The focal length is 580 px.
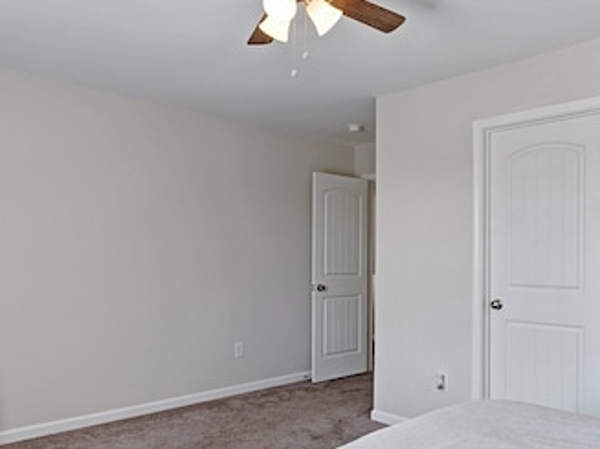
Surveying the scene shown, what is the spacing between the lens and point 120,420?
4177mm

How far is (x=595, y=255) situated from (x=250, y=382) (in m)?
3.08

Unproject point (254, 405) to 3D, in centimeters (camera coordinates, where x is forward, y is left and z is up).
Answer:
(452, 35, -143)

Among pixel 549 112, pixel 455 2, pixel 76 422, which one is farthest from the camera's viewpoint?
pixel 76 422

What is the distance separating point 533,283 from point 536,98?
1.07 m

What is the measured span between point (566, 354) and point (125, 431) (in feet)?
9.33

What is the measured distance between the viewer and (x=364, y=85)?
3902 millimetres

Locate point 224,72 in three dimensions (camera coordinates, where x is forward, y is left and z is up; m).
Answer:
(3.72, 0.46, 0.94)

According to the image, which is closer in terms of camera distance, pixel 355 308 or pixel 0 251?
pixel 0 251

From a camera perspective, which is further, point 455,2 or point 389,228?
point 389,228

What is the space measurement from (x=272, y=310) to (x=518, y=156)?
8.72ft

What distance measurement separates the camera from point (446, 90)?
148 inches

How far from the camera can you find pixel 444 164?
376 centimetres

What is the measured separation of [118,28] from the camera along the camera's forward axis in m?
3.06

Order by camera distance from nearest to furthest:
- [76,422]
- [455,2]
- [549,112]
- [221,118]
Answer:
[455,2]
[549,112]
[76,422]
[221,118]

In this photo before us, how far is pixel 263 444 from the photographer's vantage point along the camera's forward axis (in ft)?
11.8

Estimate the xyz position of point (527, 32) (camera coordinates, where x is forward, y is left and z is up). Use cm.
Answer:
(295, -116, 98)

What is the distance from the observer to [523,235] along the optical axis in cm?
338

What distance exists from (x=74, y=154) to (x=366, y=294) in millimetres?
3064

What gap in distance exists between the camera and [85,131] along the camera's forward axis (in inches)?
164

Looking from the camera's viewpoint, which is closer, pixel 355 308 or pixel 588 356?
pixel 588 356

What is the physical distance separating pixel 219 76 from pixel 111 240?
1427 millimetres

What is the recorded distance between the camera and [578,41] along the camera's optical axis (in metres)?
3.07
